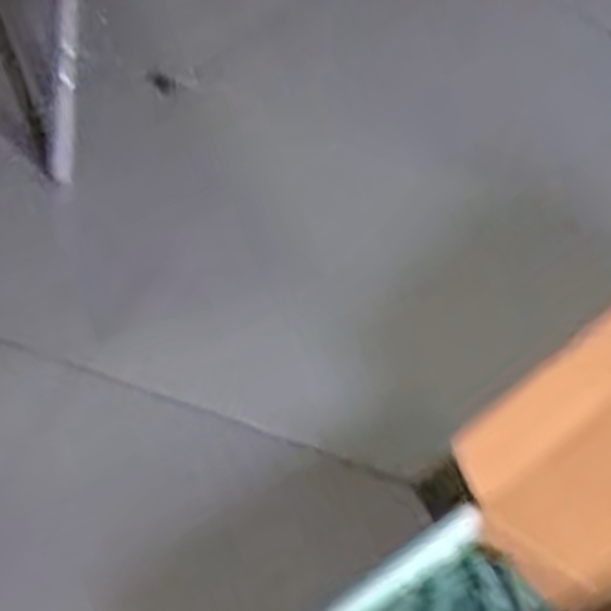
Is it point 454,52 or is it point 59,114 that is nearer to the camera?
point 59,114

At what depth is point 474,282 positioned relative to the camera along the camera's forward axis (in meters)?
1.596

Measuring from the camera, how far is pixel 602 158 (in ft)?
5.082

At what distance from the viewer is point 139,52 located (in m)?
1.298

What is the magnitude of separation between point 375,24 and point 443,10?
0.269 ft

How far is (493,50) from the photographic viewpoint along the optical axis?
1.483 m

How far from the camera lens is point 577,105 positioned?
1531 millimetres

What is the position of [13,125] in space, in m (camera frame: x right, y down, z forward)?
(-0.251, -0.155, 1.082)

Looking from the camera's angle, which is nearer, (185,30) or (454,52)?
(185,30)

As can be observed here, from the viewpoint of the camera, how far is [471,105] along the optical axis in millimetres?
1512

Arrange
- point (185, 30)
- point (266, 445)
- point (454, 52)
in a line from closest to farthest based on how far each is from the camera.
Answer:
point (266, 445)
point (185, 30)
point (454, 52)

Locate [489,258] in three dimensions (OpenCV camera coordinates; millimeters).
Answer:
(225, -57, 1577)

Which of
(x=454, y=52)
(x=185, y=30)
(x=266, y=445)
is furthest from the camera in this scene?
(x=454, y=52)

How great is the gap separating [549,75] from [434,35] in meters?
0.158

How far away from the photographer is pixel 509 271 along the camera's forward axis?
159.0cm

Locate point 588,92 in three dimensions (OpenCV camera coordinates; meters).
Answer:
(0.333, -0.251, 1.526)

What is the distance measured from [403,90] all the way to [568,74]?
0.204 metres

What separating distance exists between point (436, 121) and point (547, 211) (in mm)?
182

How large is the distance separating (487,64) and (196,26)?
0.368 m

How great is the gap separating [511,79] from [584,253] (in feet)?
0.761

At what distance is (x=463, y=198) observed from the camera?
1.544 metres

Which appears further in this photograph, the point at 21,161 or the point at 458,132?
the point at 458,132

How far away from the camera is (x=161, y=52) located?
1309 mm
